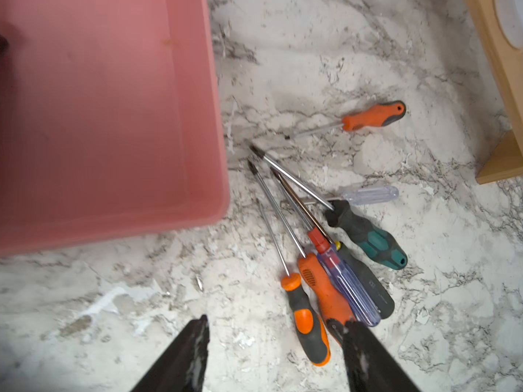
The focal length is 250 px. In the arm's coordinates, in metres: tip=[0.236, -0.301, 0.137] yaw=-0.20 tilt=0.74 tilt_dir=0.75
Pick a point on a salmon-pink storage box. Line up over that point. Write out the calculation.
Salmon-pink storage box: pixel (109, 165)
Spot straight below the gripper: (204, 274)
Offset right in the picture ≈ -0.070 m
Offset up in the picture ≈ 0.079 m
Picture right, in the arm's axes = (cos(yaw), sin(yaw)) = (cos(-0.20), sin(-0.20)) = (0.980, -0.199)
Picture up, in the arm's axes = (-sin(yaw), cos(yaw)) = (0.199, 0.980)
Move = offset right * picture right + offset up * picture up = -0.070 * (0.980, -0.199) + 0.079 * (0.199, 0.980) = (-0.053, 0.091) m
Target = tip + move = (0.236, -0.301) + (-0.053, 0.091) = (0.183, -0.210) m
Distance to move = sqrt((-0.053)^2 + 0.091^2) = 0.105 m
Lined up to begin with (within 0.02 m)? 0.105 >= 0.02, so no
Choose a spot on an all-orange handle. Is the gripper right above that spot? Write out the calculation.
All-orange handle: pixel (336, 313)
Spot straight below the gripper: (204, 274)
Offset right in the picture ≈ 0.113 m
Offset up in the picture ≈ -0.038 m
Picture right, in the arm's axes = (cos(yaw), sin(yaw)) = (cos(-0.20), sin(-0.20)) = (0.980, -0.199)
Picture up, in the arm's axes = (-sin(yaw), cos(yaw)) = (0.199, 0.980)
Move = offset right * picture right + offset up * picture up = 0.113 * (0.980, -0.199) + (-0.038) * (0.199, 0.980) = (0.103, -0.060) m
Target = tip + move = (0.236, -0.301) + (0.103, -0.060) = (0.339, -0.361) m
Distance to move = sqrt(0.103^2 + (-0.060)^2) = 0.119 m
Lined up (within 0.02 m)? 0.119 >= 0.02, so no
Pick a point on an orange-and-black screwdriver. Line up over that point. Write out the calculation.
Orange-and-black screwdriver: pixel (312, 335)
Spot straight below the gripper: (204, 274)
Offset right in the picture ≈ 0.091 m
Offset up in the picture ≈ -0.054 m
Picture right, in the arm's axes = (cos(yaw), sin(yaw)) = (cos(-0.20), sin(-0.20)) = (0.980, -0.199)
Picture up, in the arm's axes = (-sin(yaw), cos(yaw)) = (0.199, 0.980)
Move = offset right * picture right + offset up * picture up = 0.091 * (0.980, -0.199) + (-0.054) * (0.199, 0.980) = (0.078, -0.071) m
Target = tip + move = (0.236, -0.301) + (0.078, -0.071) = (0.314, -0.372) m
Distance to move = sqrt(0.078^2 + (-0.071)^2) = 0.105 m
Lined up to begin with (within 0.02 m)? 0.105 >= 0.02, so no
